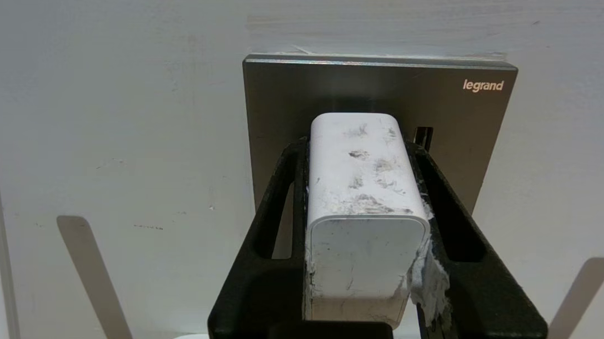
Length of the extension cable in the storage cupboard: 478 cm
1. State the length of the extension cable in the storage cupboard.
The extension cable in the storage cupboard is 478 cm long.
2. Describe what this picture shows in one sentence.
A black gripper is around a scuffed white adapter in front of a dark grey Legrand socket plate on a pale wall.
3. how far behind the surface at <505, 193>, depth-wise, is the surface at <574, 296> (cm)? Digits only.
2.9
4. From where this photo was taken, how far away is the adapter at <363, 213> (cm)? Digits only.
8.3
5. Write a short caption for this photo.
A gripper holds a worn white adapter at a wall socket.
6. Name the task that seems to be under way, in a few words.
Plugging in or unplugging an adapter
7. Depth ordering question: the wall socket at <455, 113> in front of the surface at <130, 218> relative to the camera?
Yes
